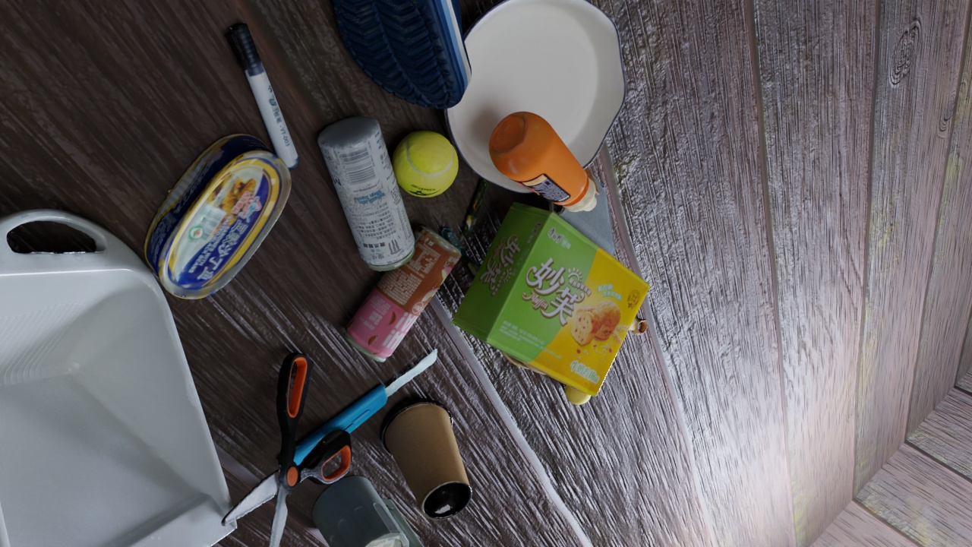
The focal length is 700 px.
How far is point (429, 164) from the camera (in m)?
0.657
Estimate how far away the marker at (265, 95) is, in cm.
59.5
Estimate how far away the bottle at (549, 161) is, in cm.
71.2
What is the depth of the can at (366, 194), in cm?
67.3
